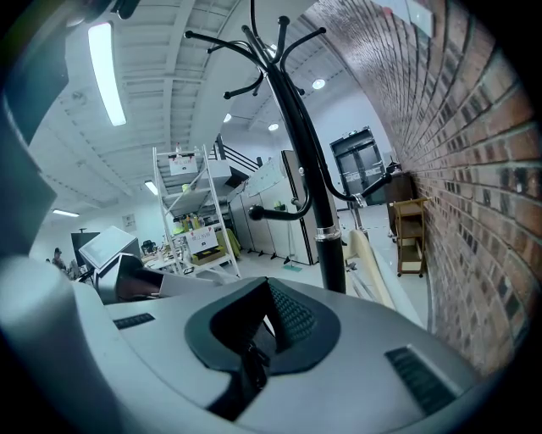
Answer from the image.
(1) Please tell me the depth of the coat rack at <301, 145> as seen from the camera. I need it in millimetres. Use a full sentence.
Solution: In camera coordinates, the coat rack at <301, 145> has a depth of 204 millimetres.
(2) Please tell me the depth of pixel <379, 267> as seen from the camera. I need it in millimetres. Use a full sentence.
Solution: In camera coordinates, pixel <379, 267> has a depth of 162 millimetres.
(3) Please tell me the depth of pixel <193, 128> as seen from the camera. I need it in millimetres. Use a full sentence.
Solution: In camera coordinates, pixel <193, 128> has a depth of 1671 millimetres.
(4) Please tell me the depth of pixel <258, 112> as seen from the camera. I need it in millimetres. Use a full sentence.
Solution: In camera coordinates, pixel <258, 112> has a depth of 4648 millimetres.
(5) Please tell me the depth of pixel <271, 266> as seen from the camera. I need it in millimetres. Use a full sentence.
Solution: In camera coordinates, pixel <271, 266> has a depth of 2165 millimetres.
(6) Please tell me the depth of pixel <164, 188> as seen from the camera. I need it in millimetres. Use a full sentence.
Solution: In camera coordinates, pixel <164, 188> has a depth of 1691 millimetres.
